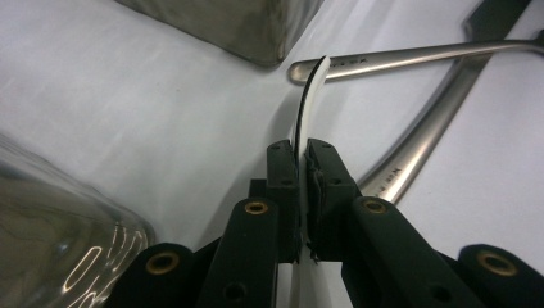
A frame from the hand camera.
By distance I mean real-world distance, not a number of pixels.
Length of the straight line joining point 103,226 and point 105,73?

around 76 mm

Length of the straight line joining point 104,28 and point 295,173?

around 137 mm

Length of the straight line joining point 295,266 and point 447,163?

around 88 mm

Is point 295,266 nearer the camera than point 103,226 is?

yes

Does point 295,173 or point 105,73 sit farther from the camera?

point 105,73

